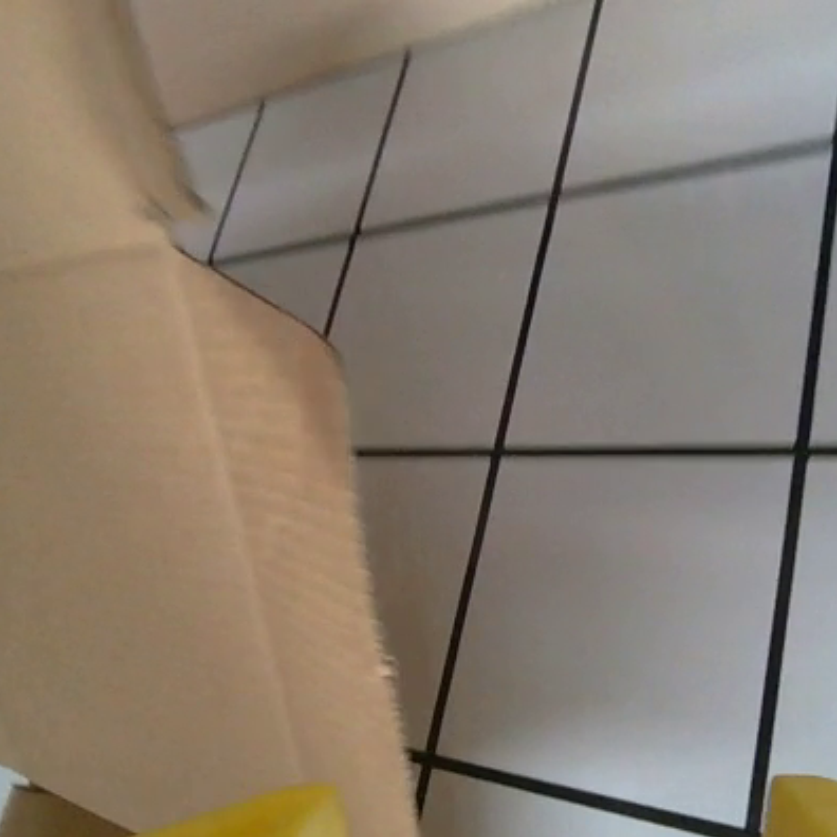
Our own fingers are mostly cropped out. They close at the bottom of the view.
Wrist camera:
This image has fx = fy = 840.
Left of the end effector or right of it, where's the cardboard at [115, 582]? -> left
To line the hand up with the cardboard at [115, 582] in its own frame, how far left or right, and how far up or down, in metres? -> left by 0.099 m and down by 0.027 m
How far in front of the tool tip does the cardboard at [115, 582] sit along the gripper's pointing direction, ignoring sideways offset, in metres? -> 0.096 m
